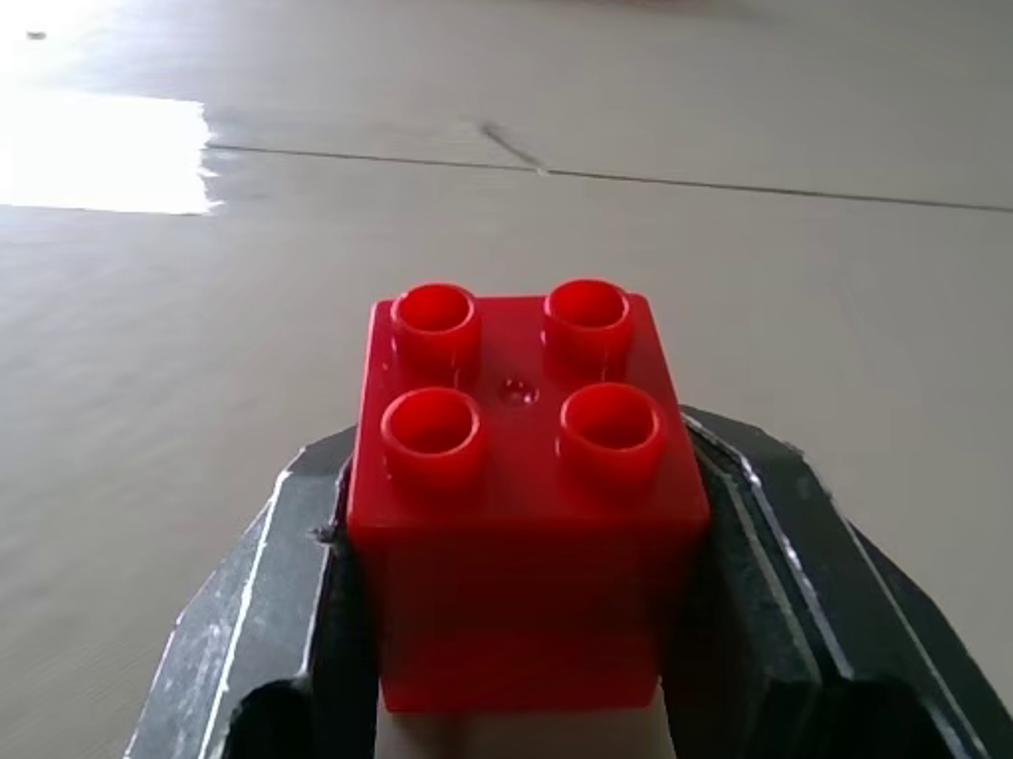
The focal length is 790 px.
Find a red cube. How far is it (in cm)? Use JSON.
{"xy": [514, 498], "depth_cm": 6.7}
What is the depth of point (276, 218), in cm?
17.6
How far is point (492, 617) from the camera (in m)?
0.075
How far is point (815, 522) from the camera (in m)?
0.064
